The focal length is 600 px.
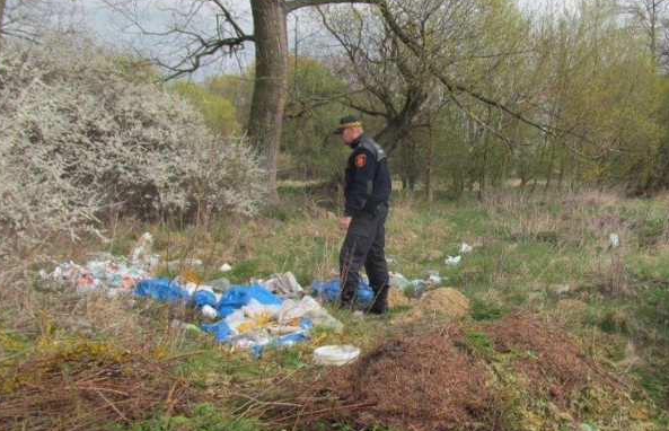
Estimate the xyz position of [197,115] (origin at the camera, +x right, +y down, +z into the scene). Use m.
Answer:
(-2.76, -2.02, 12.13)

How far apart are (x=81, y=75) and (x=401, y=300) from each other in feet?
24.8

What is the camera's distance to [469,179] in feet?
74.7

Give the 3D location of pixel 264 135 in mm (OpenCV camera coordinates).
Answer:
(-1605, -1825, 13806)

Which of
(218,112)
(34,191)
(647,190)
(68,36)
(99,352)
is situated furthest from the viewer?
(218,112)

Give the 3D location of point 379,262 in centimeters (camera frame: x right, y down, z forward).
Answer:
(48, 50, 644)

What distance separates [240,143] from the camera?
11.9 m

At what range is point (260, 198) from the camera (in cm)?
1256

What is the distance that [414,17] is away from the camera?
14115 millimetres

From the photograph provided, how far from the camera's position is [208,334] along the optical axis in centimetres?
510

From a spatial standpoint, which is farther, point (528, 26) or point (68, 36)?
point (528, 26)

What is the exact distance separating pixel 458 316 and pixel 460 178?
17.3m

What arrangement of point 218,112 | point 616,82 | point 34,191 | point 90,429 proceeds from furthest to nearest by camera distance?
point 218,112 > point 616,82 > point 34,191 > point 90,429

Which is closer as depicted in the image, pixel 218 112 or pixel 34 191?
pixel 34 191

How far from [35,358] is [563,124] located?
16.4 m

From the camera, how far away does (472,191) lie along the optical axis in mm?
23428

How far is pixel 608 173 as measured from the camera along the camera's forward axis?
70.1 feet

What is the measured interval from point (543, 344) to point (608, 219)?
7555 mm

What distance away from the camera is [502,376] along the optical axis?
12.6 feet

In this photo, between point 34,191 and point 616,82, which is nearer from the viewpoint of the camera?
point 34,191

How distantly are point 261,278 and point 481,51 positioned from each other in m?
9.87

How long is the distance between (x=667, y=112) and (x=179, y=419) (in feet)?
82.9

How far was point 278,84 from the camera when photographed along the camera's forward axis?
13724mm
